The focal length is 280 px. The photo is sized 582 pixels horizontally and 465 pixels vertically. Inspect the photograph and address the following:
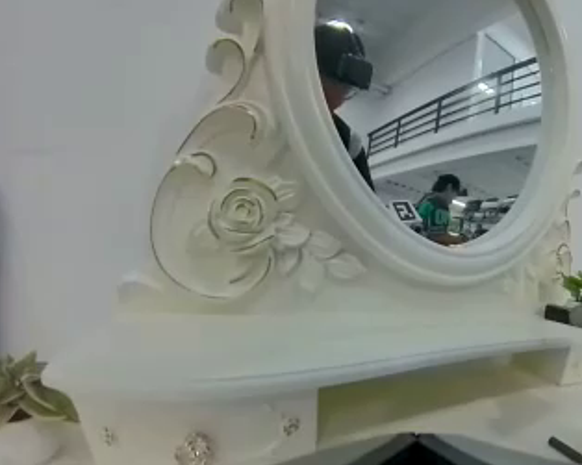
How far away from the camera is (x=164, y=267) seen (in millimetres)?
272

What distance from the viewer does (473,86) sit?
3.438 metres

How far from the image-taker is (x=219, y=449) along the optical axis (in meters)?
0.163

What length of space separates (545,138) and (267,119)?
49.1 centimetres

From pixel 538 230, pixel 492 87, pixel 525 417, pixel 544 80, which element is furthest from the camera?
pixel 492 87

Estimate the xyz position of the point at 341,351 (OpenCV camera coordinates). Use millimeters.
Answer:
(35, 92, 204)

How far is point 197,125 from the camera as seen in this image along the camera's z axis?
0.913 feet

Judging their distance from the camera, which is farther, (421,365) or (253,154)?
(253,154)

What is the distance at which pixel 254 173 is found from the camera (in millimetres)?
286

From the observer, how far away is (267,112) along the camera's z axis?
0.279 m

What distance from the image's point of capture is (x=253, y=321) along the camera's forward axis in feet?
0.922

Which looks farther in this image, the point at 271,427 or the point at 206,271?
the point at 206,271

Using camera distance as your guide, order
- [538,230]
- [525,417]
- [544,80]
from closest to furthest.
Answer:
[525,417]
[538,230]
[544,80]

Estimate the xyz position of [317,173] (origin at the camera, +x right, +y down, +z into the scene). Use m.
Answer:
(0.024, -0.058, 0.283)

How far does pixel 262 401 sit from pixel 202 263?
146mm

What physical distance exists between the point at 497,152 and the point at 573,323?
3.584 metres

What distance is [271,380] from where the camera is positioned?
161 millimetres

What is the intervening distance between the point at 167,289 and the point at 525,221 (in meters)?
0.490

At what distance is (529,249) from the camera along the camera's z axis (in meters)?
0.328

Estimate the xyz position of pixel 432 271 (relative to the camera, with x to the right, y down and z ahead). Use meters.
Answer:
(0.167, 0.043, 0.304)

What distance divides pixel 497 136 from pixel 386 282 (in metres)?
3.626

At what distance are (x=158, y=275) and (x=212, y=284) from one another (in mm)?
50
